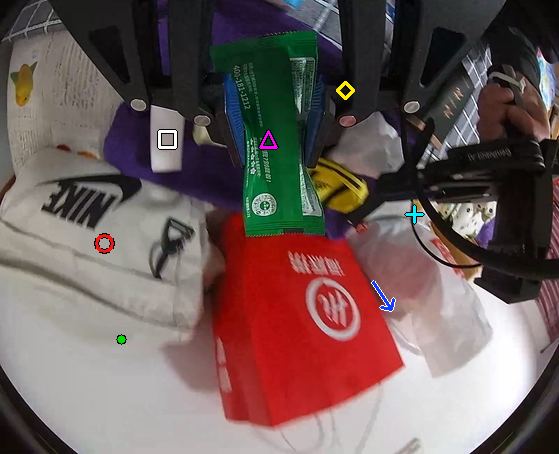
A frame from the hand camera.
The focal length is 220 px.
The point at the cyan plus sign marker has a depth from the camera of 16in.
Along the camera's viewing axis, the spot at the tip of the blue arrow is 14in out.
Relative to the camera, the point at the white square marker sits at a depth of 6in.
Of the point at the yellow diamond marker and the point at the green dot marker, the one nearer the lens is the point at the yellow diamond marker.
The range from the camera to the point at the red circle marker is 6in.
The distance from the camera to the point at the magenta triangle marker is 4in.
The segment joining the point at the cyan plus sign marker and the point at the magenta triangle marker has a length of 17in.
